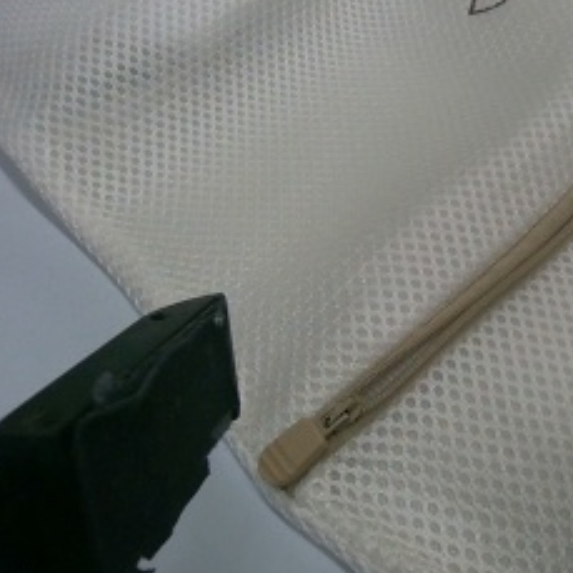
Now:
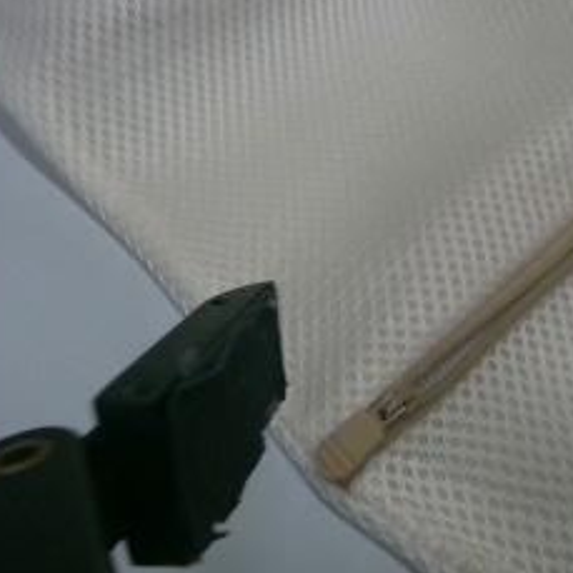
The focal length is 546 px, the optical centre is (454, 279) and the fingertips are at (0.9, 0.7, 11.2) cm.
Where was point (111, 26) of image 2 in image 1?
[103, 79]
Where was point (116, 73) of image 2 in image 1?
[107, 121]
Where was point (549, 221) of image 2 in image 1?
[497, 237]
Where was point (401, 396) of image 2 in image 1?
[344, 404]
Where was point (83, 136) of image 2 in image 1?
[75, 177]
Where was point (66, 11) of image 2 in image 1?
[64, 68]
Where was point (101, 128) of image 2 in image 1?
[92, 170]
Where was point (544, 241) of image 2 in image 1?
[493, 256]
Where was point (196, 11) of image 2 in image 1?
[181, 63]
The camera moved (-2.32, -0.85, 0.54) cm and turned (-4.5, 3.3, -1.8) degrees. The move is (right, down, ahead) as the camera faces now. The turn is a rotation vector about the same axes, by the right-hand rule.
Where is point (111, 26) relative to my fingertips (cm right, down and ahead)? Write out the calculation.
Match in image 1: (103, 79)
Lens distortion: small
With the camera's turn undone = (103, 79) rotated by (4.5, -3.3, 1.8) degrees = (51, 7)
Shift in x = 51 - 111 = -60 px
Pixels from centre = 51 - 454 = -403 px
Depth = (focal length * move right - pixels from centre * move ahead) / shift = (546 * (-2.32) - (-403) * 0.54) / (-60) = (-1266.72 - (-217.62)) / (-60) = -1049.1 / (-60) = 17.5 cm
Right of the camera = (x - centre x) * depth / focal length = (111 - 454) * 17.5 / 546 = -11.0 cm
Down from the camera = (y - centre y) * depth / focal length = (26 - 279) * 17.5 / 546 = -8.1 cm
Offset = (right, down, depth) - fingertips = (-11.0, -8.1, 17.5) - (0.9, 0.7, 11.2) = (-11.9, -8.8, 6.3) cm
Would closing now pinch that exact spot? no
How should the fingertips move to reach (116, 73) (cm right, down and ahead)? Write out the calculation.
Match in image 1: (107, 121)
Lens distortion: small
With the camera's turn undone = (107, 121) rotated by (4.5, -3.3, 1.8) degrees = (57, 54)
Shift in x = 57 - 116 = -59 px
Pixels from centre = 57 - 454 = -397 px
Depth = (focal length * move right - pixels from centre * move ahead) / shift = (546 * (-2.32) - (-397) * 0.54) / (-59) = (-1266.72 - (-214.38)) / (-59) = -1052.34 / (-59) = 17.8 cm
Right of the camera ≈ -11.2 cm
Down from the camera ≈ -6.8 cm
Offset = (right, down, depth) - fingertips = (-11.2, -6.8, 17.8) - (0.9, 0.7, 11.2) = (-12.1, -7.5, 6.6) cm
Would closing now pinch that exact spot? no
